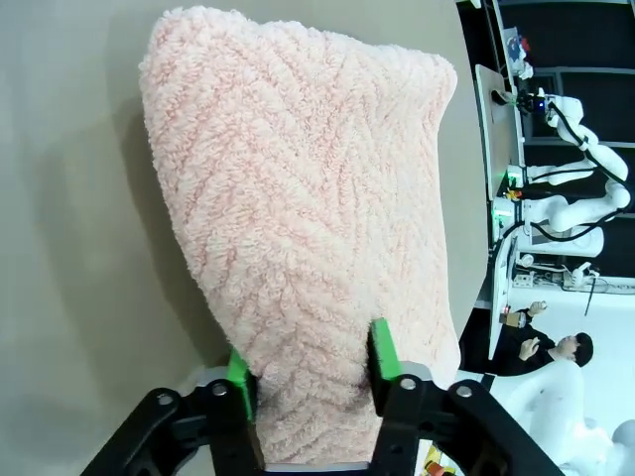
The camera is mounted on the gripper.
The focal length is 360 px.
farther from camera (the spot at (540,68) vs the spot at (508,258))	the spot at (540,68)
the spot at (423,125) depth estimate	0.17 meters
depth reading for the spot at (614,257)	2.94 meters
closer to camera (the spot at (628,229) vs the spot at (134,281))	the spot at (134,281)
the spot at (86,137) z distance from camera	0.10 meters
